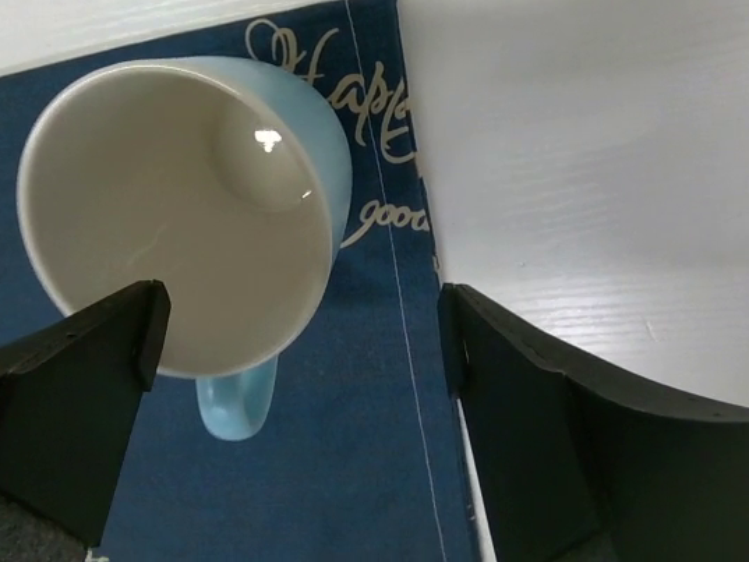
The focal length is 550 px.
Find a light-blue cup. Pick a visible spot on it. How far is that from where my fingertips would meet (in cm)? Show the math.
Where the fingertips would meet: at (300, 295), depth ≈ 14.9 cm
Light-blue cup: at (184, 207), depth ≈ 19.9 cm
Ahead = object depth - fingertip depth = 19.9 - 14.9 = 5.0 cm
Right of the fingertips ≈ -4.4 cm
Down from the fingertips ≈ -2.5 cm
Distance = sqrt(ahead^2 + right^2 + down^2) = sqrt(5.0^2 + (-4.4)^2 + (-2.5)^2) = 7.1 cm
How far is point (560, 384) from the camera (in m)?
0.081
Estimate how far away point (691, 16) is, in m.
0.187
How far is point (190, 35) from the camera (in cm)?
21.8
